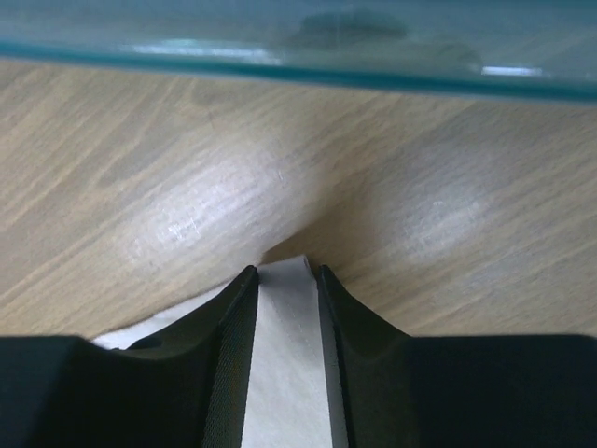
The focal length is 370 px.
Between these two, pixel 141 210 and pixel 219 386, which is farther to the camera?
pixel 141 210

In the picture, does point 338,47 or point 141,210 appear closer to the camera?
point 338,47

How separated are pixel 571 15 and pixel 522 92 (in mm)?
25

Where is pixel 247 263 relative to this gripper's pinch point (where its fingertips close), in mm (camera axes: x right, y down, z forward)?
(-17, -4, 7)

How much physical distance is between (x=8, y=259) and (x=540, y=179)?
0.235 m

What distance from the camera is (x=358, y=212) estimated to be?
14.3 centimetres

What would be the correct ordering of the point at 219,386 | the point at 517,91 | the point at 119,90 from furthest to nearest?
the point at 119,90 > the point at 517,91 > the point at 219,386

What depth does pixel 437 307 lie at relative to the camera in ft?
0.486

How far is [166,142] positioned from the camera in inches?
5.83

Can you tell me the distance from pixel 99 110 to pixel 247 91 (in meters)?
0.064

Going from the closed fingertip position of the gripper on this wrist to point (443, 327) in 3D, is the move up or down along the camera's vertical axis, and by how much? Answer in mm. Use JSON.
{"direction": "down", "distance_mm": 22}

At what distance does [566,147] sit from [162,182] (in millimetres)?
153

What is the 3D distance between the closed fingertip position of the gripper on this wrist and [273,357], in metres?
0.044

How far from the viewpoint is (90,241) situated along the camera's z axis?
0.166 metres

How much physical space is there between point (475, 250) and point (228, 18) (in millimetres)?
126

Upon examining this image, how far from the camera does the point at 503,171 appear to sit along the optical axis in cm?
13.1

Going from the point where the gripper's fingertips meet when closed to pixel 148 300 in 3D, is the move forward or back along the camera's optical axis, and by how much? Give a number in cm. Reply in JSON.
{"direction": "forward", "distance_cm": 2.0}

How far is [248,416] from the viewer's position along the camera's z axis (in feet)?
0.582

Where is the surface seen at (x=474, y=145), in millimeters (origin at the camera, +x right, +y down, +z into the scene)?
(62, -29, 130)

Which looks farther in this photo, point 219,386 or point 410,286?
point 410,286

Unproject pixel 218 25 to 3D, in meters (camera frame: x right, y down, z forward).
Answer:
(-0.030, -0.074, 0.133)

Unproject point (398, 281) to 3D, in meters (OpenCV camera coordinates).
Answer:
(0.039, 0.022, 0.148)

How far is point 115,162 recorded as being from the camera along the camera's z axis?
6.07 inches

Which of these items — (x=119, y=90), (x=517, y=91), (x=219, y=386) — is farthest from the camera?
(x=119, y=90)

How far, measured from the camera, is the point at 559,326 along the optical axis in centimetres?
14.2

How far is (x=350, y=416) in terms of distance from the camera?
2.47 inches

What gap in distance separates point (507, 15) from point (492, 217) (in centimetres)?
6.8
